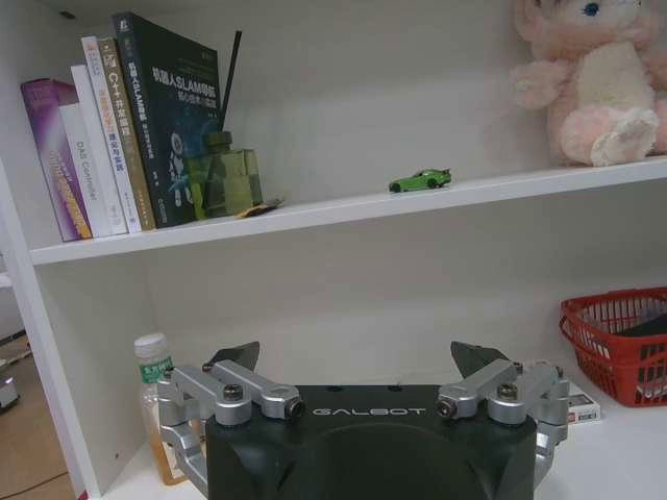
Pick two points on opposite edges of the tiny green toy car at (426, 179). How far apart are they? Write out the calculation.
Actual size ≈ 7.9 cm
Opposite edges: (390, 183), (452, 177)
Apparent size = √((452 − 390)² + (183 − 177)²) = 62 px
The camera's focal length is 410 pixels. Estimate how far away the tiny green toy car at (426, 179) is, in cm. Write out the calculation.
Depth = focal length × actual size ÷ apparent size = 410 × 7.9 ÷ 62 = 52.2 cm
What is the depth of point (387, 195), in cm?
52.6
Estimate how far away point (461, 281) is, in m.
0.72
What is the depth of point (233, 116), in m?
0.68
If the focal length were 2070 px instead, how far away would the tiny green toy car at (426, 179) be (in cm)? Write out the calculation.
Depth = focal length × actual size ÷ apparent size = 2070 × 7.9 ÷ 62 = 263.8 cm
